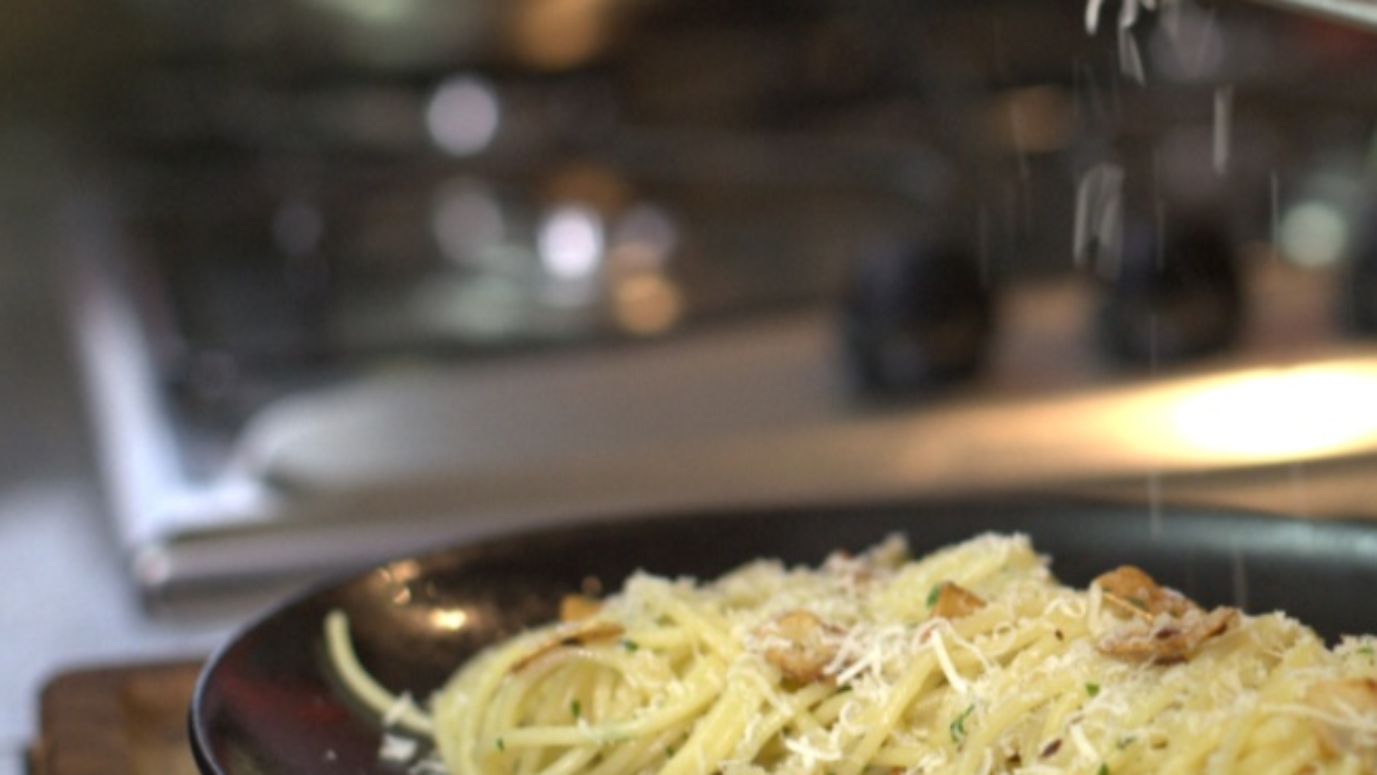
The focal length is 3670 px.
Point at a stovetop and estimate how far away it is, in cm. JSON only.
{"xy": [793, 277], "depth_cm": 105.8}
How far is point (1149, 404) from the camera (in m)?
0.891
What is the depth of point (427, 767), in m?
0.669
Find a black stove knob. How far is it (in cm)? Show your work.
Pixel: (1171, 294)
Opposite edges: (1103, 351), (1232, 243)
Apparent size = sqrt((1232 - 1103)**2 + (351 - 243)**2) = 168 px
Real size ~ 4.2 cm
Distance = focal length * real size / apparent size = 3670 * 4.2 / 168 = 91.8 cm
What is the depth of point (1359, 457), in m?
0.865
